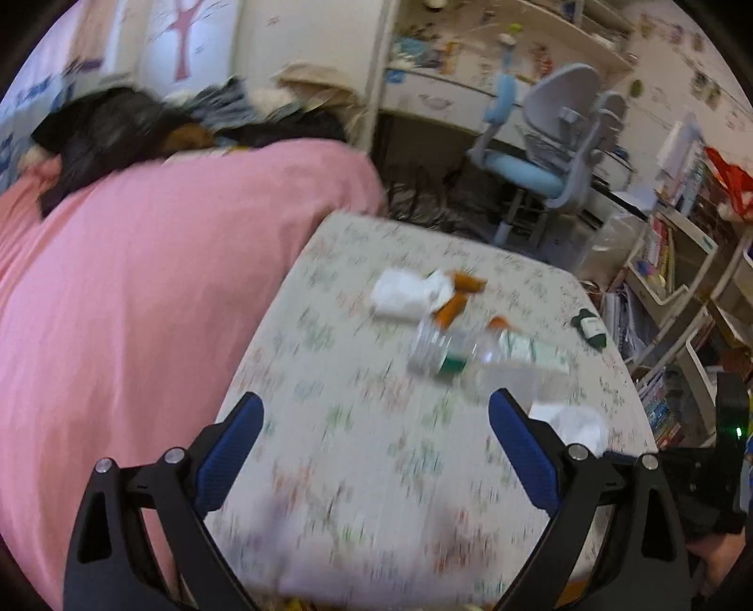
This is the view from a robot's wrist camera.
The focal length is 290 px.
Edge to edge, the tissue @ (406, 295) spans 6 centimeters.
